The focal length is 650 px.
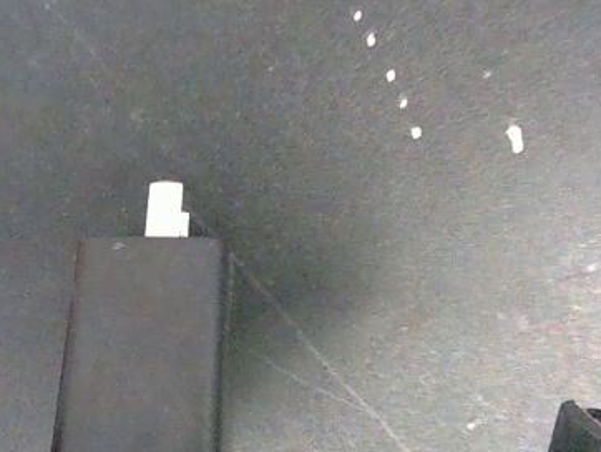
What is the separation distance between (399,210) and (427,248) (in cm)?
1.0

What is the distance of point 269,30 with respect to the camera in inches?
5.22

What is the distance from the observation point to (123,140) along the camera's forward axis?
134 mm

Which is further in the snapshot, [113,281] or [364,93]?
[364,93]

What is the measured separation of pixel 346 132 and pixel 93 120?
5.3cm

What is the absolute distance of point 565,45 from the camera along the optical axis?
0.447 feet

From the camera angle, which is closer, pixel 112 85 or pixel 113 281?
pixel 113 281

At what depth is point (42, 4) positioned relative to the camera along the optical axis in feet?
0.425

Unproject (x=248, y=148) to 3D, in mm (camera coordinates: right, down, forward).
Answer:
(-11, -16, 135)

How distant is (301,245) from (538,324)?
54mm

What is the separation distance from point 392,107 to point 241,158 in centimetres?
3.3

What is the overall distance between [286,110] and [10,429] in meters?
0.093

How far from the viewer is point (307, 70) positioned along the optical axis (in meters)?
0.134

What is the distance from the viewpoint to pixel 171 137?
0.134m

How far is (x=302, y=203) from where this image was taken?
0.137 m

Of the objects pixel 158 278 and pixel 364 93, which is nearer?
pixel 158 278

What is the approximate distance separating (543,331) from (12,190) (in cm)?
11.7

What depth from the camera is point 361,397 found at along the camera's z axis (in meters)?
0.143

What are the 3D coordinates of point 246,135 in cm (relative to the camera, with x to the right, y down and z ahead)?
(-1.1, -1.9, 13.5)

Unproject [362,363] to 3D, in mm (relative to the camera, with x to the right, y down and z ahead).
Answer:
(13, 29, 142)

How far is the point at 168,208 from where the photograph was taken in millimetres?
123
